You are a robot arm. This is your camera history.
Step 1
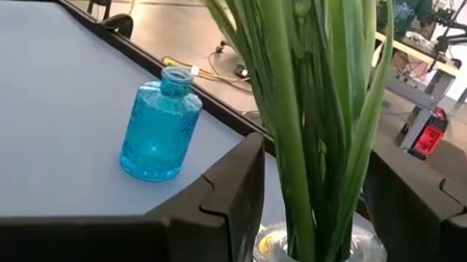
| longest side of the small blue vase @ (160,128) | 4.6 inches |
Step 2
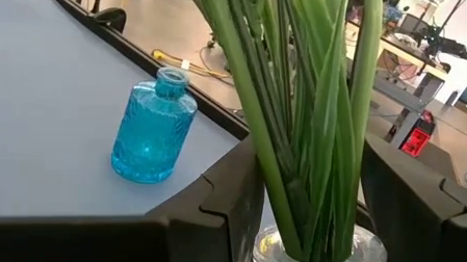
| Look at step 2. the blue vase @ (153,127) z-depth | 12.1 inches |
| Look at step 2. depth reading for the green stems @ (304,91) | 3.6 inches |
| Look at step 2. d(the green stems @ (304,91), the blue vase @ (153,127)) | 9.9 inches |
